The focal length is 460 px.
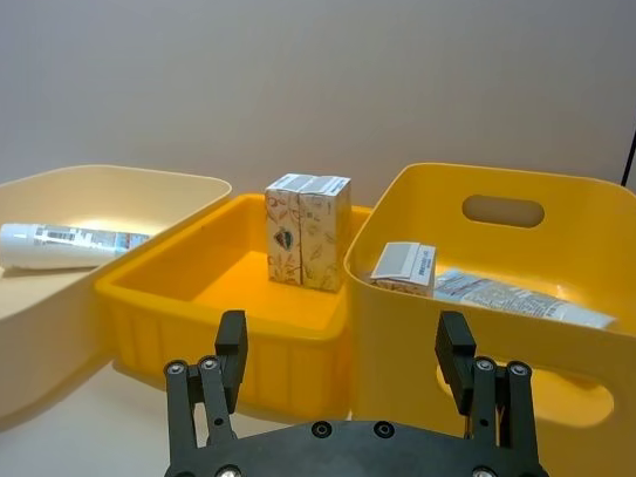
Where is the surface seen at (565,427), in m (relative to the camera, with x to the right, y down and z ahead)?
(0.124, 0.095, 0.232)

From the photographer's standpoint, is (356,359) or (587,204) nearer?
(356,359)

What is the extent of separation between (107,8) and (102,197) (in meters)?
0.24

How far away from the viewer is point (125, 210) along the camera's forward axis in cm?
61.0

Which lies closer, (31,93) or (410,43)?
(410,43)

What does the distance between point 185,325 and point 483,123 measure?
351mm

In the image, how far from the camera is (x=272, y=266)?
18.45 inches

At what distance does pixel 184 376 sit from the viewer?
14.5 centimetres

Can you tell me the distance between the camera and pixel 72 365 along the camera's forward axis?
13.30 inches

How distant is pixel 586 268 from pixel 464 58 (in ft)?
0.79

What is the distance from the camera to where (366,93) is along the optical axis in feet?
1.62

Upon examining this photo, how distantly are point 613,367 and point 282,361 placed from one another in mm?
176

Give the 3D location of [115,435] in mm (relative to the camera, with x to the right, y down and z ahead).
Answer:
(-129, 126, 292)

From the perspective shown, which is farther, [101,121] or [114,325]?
[101,121]

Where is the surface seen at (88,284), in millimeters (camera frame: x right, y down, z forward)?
(-163, 32, 324)

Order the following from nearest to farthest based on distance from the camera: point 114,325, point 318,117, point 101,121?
point 114,325, point 318,117, point 101,121

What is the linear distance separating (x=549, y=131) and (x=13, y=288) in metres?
0.55

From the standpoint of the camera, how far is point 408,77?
0.47 meters

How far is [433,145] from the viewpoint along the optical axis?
0.49 m

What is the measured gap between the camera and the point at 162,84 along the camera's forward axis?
578mm

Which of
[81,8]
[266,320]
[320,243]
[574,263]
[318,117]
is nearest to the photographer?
[266,320]

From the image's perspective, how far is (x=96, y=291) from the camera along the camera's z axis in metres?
0.32

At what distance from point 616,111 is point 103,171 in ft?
1.92
